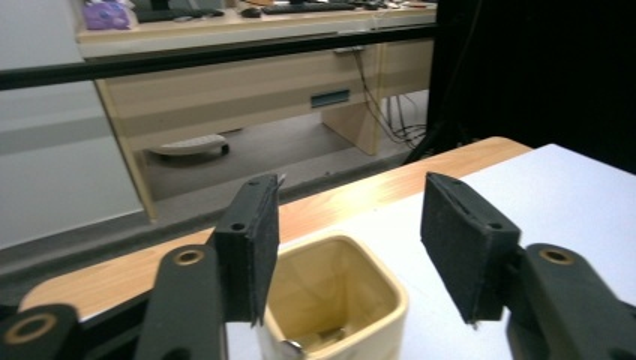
foreground pick, the point at (587, 32) vs the point at (183, 129): the point at (587, 32)
the cup at pixel (338, 293) depth: 26.4 centimetres
sensor-to-point at (510, 162) distance: 53.5 centimetres
